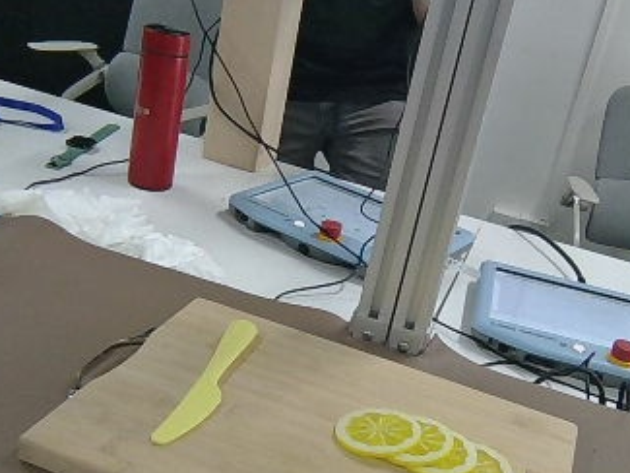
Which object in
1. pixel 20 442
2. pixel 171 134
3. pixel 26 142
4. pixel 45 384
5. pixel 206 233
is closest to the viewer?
pixel 20 442

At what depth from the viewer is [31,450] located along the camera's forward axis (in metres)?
0.553

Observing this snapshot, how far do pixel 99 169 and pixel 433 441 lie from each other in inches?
34.02

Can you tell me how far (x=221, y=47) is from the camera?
140.6 cm

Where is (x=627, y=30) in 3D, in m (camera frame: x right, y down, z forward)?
(0.852, -0.564, 2.419)

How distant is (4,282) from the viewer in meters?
0.764

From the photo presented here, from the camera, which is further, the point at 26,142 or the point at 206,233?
the point at 26,142

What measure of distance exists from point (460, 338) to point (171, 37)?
0.557 meters

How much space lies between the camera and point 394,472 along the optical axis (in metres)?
0.584

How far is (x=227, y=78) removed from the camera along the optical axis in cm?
141.8

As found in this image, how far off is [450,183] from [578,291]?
53.8 centimetres

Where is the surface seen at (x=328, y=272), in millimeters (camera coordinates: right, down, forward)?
(18, 46, 1138)

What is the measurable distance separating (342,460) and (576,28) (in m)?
2.125

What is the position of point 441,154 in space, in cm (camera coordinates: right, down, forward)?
(9.8, -6.4, 69.6)

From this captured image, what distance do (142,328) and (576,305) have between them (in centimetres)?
61.5

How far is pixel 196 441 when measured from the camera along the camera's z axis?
0.580m

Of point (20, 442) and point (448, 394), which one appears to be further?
point (448, 394)

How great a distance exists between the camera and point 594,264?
1.337 m

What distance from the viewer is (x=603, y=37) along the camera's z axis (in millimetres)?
2441

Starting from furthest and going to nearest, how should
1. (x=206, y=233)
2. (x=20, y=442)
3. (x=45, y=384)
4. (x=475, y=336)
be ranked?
(x=206, y=233) → (x=475, y=336) → (x=45, y=384) → (x=20, y=442)

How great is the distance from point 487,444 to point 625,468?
123 mm

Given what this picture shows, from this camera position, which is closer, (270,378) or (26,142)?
(270,378)

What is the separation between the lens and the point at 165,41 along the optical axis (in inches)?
48.10
